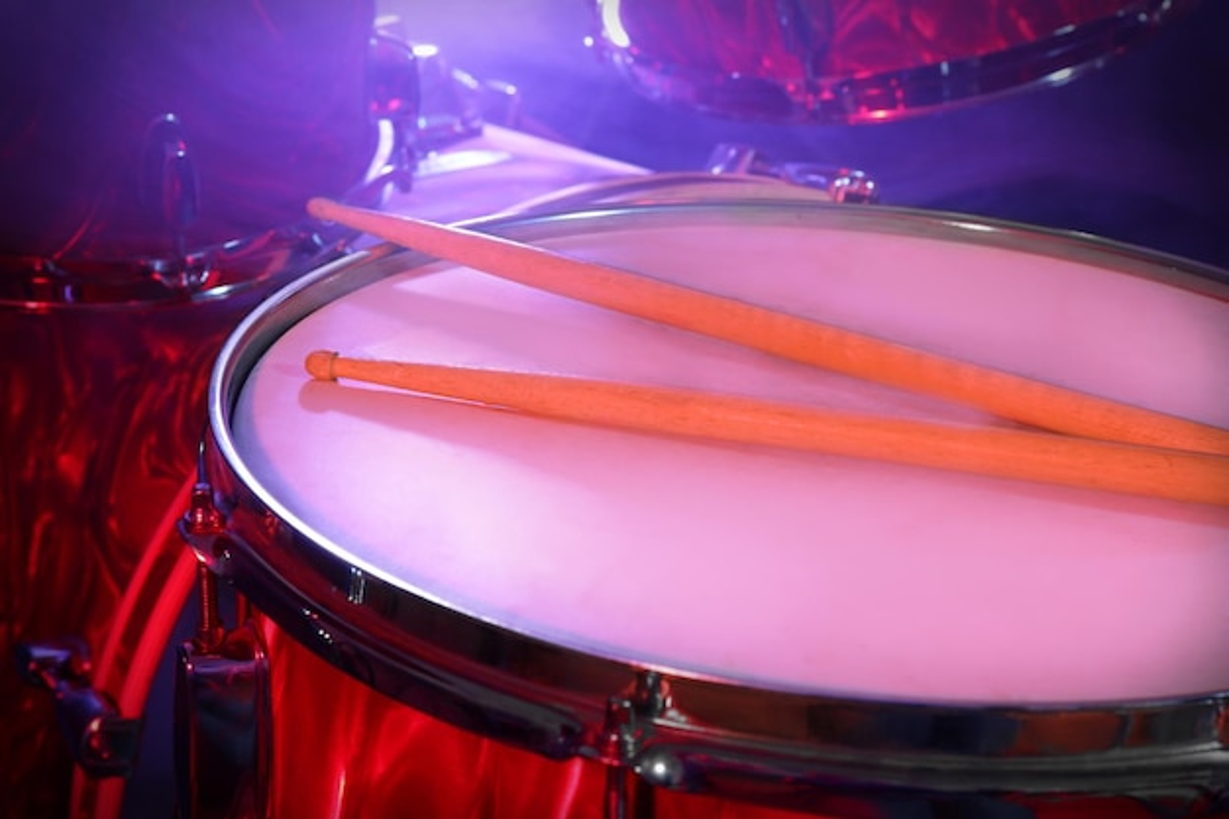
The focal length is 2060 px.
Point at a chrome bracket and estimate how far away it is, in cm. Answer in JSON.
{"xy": [81, 708], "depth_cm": 74.9}
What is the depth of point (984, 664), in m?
0.519
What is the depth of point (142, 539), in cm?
76.1
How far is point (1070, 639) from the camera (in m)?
0.526
